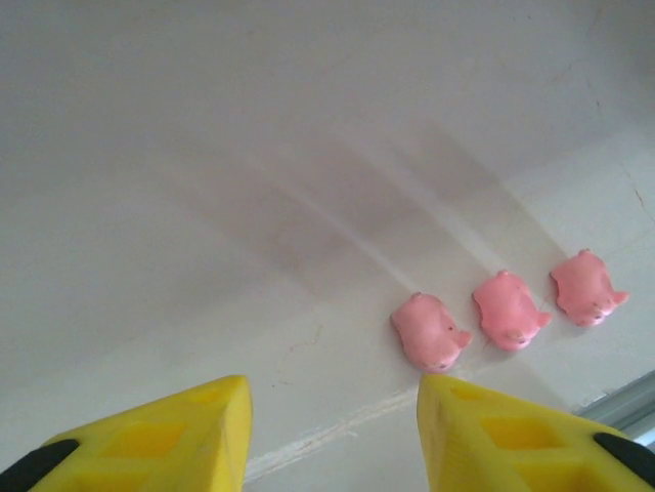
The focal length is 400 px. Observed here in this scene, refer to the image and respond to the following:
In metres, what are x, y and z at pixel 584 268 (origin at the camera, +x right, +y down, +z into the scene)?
(0.159, 0.014, 0.247)

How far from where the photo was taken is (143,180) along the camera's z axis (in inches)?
8.01

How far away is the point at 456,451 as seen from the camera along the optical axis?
0.220 ft

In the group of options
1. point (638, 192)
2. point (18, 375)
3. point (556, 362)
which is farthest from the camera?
point (638, 192)

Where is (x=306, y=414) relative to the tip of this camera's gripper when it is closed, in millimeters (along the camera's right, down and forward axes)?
(-13, 55, 120)

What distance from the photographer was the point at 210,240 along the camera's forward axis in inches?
8.24

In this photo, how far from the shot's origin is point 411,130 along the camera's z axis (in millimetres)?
248

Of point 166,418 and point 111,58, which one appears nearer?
point 166,418

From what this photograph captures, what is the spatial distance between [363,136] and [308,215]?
0.06 metres

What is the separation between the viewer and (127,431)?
6.9cm

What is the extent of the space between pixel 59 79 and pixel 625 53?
38.2 centimetres

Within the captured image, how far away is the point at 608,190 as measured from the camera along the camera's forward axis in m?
0.29

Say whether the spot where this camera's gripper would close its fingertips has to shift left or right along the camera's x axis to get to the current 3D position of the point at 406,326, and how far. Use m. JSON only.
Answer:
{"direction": "right", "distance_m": 0.041}

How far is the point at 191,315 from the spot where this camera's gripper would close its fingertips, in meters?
0.13

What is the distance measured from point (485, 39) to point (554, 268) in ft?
0.53

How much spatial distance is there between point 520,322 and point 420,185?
0.322 feet

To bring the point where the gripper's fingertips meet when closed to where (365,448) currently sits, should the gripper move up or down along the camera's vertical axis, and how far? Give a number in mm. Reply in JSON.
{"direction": "down", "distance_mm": 77}

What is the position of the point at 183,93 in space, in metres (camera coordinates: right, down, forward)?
(-0.077, -0.081, 0.213)

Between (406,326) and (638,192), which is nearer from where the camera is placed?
(406,326)

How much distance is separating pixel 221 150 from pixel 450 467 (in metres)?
0.19

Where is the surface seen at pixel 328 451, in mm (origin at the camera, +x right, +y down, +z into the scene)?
(0, 111, 215)

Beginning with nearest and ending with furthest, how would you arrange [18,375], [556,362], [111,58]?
[18,375]
[111,58]
[556,362]

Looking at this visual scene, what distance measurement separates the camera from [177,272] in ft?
0.67

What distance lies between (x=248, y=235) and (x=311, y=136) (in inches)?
2.65

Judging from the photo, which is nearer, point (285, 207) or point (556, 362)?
point (285, 207)

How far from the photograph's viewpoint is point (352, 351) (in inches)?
8.82

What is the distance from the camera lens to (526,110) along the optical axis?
274 mm
